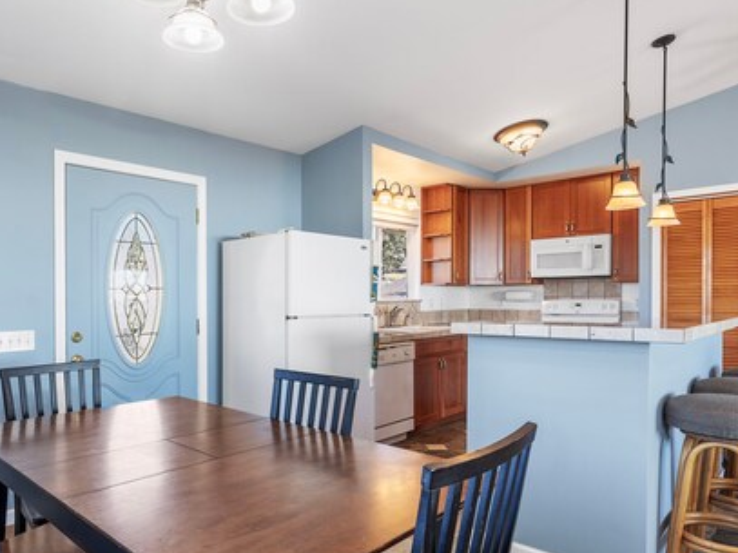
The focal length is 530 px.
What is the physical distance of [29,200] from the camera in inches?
103

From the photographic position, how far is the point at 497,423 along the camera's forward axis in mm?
2529

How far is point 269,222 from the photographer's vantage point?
3901 millimetres

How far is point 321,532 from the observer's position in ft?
3.42

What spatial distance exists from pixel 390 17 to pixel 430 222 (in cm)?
296

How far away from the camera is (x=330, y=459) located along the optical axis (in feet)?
4.95

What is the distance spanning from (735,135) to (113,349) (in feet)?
15.6

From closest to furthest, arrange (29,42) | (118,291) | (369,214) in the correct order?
(29,42) < (118,291) < (369,214)

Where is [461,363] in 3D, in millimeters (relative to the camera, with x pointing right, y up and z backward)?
(840, -828, -5081)

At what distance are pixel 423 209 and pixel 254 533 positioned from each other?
15.6ft

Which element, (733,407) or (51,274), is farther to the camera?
(51,274)

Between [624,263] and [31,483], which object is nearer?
[31,483]

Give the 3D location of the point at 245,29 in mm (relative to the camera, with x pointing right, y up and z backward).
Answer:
(-608, 1186, -2582)

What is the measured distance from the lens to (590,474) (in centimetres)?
226

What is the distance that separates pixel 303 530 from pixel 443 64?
2.86 m

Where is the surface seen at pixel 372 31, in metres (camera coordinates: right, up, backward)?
(0.00, 1.24, -2.80)

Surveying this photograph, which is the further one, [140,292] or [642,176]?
[642,176]

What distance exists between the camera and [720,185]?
449 cm

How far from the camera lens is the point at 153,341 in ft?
10.2

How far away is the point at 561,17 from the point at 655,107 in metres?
2.01

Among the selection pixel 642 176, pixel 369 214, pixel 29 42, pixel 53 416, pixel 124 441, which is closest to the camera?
pixel 124 441

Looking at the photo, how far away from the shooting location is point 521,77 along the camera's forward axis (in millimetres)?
3602

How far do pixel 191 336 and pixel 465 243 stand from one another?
10.3 feet
